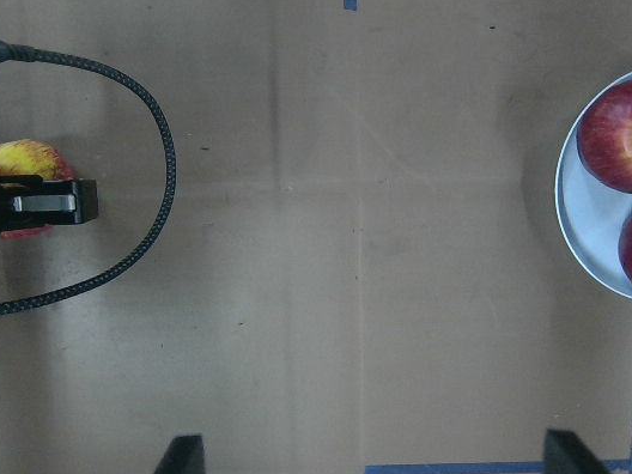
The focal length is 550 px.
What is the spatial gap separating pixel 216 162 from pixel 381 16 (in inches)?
6.63

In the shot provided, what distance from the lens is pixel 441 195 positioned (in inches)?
17.07

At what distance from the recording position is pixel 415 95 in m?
0.42

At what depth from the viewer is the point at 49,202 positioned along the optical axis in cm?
33.4

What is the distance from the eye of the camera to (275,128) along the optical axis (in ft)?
1.41

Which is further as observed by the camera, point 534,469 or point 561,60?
point 534,469

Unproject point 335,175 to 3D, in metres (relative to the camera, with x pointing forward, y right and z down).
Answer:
(0.434, 0.016, -0.048)

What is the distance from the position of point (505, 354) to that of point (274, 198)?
22.7 cm

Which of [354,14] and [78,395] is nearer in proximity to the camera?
[354,14]

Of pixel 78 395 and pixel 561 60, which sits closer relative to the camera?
pixel 561 60

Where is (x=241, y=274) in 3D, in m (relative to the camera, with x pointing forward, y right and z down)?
(0.444, -0.060, 0.030)

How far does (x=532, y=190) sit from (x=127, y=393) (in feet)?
1.20

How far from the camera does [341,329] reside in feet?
1.47

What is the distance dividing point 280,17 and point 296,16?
0.47 inches

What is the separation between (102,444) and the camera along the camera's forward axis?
0.46 metres

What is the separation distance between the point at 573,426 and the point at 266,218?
0.31m

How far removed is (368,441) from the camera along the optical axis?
0.46m

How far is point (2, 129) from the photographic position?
435mm

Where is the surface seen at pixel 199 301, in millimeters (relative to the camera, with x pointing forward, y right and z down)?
(447, -93, 51)

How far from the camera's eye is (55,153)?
404 mm

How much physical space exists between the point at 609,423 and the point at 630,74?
28.0 cm
